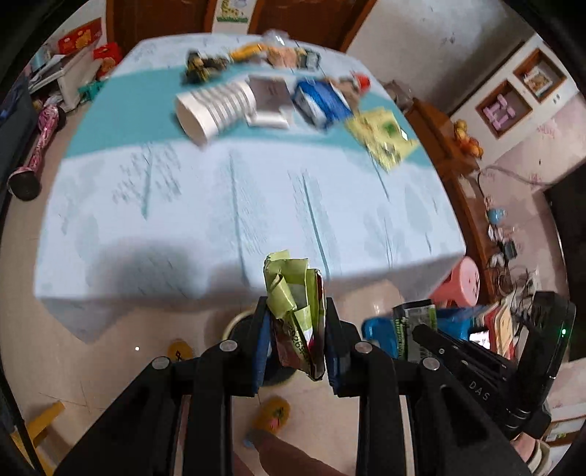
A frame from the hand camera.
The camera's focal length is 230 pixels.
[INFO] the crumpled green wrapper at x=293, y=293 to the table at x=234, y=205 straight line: 15.8 centimeters
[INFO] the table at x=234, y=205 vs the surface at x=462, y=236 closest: The table at x=234, y=205
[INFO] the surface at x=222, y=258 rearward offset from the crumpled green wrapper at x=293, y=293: 10.9 centimeters
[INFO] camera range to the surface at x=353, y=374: 6.8 centimeters
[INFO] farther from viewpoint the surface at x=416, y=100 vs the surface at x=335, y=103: The surface at x=416, y=100
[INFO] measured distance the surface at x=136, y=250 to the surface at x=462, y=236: 50.4 centimeters
